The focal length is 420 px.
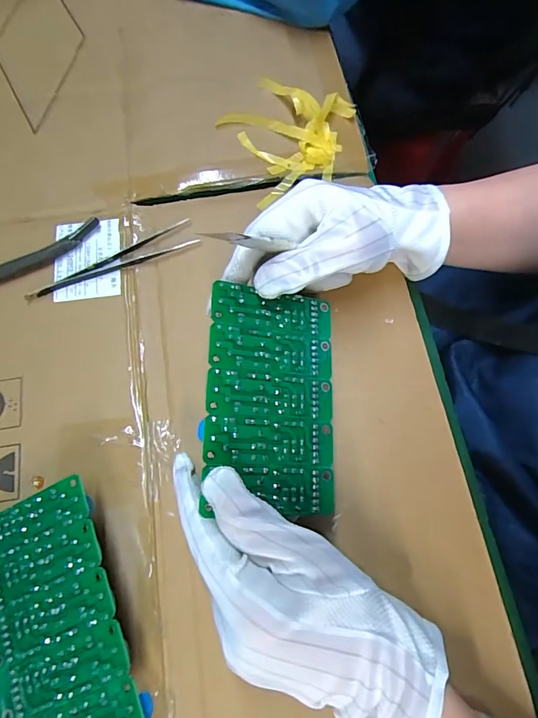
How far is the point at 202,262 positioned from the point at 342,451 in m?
0.177

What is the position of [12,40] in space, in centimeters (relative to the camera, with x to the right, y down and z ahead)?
(-24.2, -30.0, 39.2)

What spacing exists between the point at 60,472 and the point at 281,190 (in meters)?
0.268

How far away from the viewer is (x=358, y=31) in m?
0.541

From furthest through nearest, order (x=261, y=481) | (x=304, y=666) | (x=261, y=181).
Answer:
1. (x=261, y=181)
2. (x=261, y=481)
3. (x=304, y=666)

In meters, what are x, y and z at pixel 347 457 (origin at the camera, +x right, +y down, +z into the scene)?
(0.052, 0.065, 0.273)

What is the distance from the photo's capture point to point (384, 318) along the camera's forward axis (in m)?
0.307

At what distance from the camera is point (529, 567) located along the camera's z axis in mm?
330

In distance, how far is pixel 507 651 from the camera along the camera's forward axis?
23.7cm

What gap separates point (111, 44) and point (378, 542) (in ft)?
1.604

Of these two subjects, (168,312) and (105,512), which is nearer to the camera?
(105,512)

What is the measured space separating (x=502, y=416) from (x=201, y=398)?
26.1 centimetres

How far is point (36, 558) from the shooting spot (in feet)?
0.755

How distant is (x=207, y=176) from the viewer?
1.125 ft

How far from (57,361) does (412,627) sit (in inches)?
10.66

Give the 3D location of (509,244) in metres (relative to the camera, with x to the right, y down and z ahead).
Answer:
(0.179, -0.085, 0.309)

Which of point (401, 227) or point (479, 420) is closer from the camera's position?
point (401, 227)

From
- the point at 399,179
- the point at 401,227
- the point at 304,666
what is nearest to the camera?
the point at 304,666

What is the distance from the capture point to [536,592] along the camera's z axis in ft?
1.051

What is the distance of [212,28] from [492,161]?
155.6cm

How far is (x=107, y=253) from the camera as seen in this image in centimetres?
32.5

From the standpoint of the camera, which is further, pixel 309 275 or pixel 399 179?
pixel 399 179

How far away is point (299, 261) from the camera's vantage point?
0.243m
